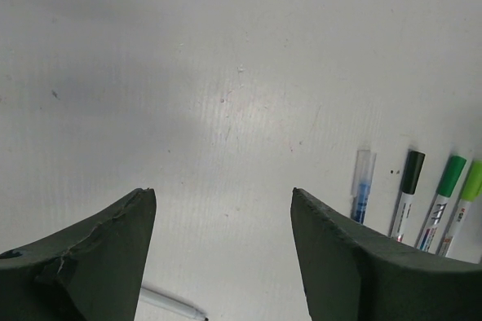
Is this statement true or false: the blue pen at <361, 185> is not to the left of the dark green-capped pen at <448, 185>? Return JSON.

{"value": "false"}

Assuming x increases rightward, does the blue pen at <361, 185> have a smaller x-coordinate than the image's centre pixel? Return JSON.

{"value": "no"}

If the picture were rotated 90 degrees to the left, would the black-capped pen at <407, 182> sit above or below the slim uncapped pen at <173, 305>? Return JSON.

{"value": "above"}

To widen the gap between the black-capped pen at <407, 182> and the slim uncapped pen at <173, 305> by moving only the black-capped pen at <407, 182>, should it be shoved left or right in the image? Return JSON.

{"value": "right"}

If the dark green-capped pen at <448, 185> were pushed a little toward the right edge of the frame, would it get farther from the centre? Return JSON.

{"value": "yes"}

